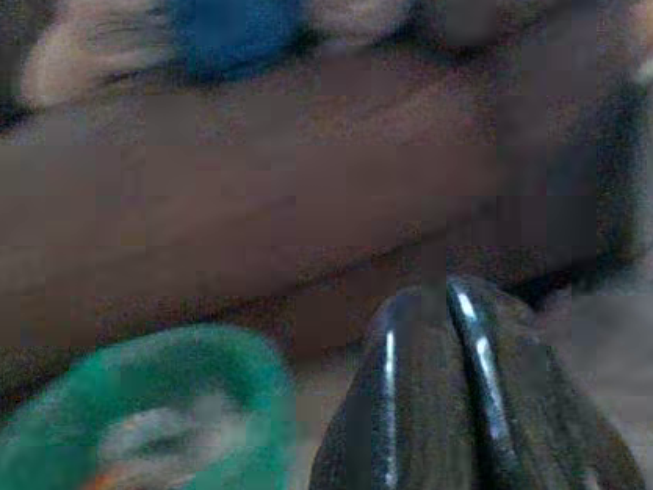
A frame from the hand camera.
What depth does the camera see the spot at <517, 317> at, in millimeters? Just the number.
75
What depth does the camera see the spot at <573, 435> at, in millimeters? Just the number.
58
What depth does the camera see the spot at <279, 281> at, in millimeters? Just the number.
835
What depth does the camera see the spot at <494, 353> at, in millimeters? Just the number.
68
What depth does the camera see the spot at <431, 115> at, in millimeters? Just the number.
784
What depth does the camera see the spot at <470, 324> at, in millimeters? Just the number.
74
